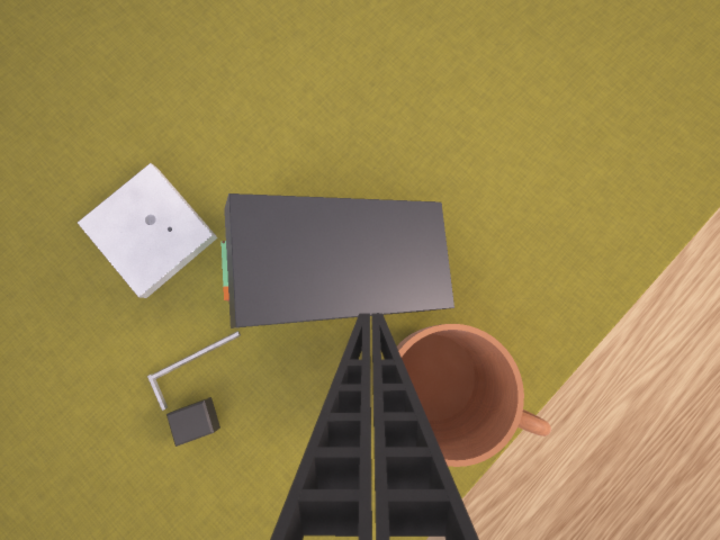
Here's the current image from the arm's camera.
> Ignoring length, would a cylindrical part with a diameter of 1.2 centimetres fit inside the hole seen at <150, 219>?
no
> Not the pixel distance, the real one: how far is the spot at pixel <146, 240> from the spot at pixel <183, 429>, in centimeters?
~14.8 centimetres
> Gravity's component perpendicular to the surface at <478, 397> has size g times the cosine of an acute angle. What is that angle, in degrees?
~84 degrees
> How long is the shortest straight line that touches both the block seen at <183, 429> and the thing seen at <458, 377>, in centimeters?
~13.1 centimetres
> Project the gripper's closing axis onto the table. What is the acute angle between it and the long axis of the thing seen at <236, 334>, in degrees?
~26 degrees
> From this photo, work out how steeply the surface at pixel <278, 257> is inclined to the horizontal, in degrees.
~23 degrees
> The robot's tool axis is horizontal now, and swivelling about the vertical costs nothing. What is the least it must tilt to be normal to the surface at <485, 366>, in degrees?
~5 degrees
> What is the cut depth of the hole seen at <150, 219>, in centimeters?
~0.5 centimetres
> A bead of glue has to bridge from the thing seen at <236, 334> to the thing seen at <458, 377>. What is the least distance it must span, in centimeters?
~11.8 centimetres
